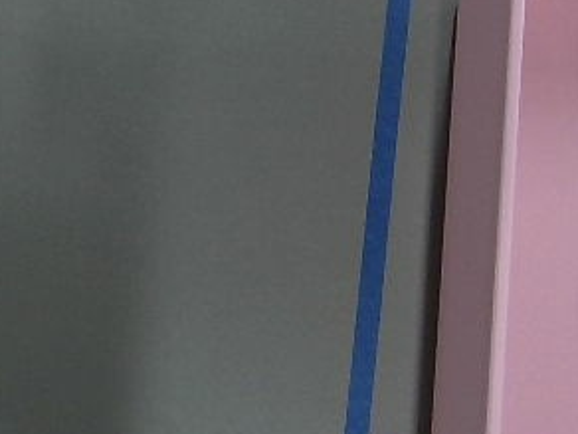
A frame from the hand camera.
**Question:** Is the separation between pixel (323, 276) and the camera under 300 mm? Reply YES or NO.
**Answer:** NO

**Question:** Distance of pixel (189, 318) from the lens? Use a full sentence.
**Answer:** Looking through the camera, pixel (189, 318) is about 398 mm away.

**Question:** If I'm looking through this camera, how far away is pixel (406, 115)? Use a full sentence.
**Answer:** From where the picture was taken, pixel (406, 115) is about 404 mm away.

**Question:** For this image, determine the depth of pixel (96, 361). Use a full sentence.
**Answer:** The depth of pixel (96, 361) is 395 mm.

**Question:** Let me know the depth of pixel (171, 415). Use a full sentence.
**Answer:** Relative to the camera, pixel (171, 415) sits at a depth of 398 mm.

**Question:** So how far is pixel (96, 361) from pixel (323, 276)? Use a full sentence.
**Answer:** In the real scene, pixel (96, 361) and pixel (323, 276) are separated by 104 mm, point to point.

